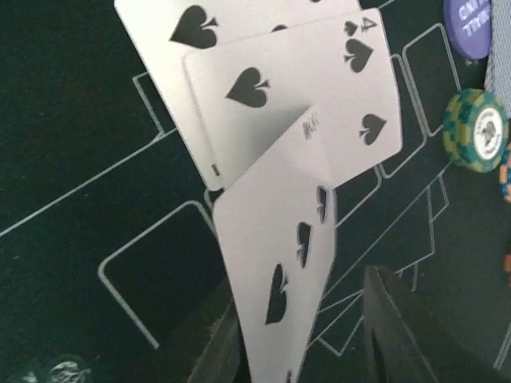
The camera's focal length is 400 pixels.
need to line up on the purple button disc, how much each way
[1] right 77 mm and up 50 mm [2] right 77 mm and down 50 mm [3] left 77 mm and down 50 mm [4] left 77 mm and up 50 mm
[1] right 77 mm and up 50 mm
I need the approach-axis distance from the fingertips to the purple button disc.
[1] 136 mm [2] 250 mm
[1] 136 mm
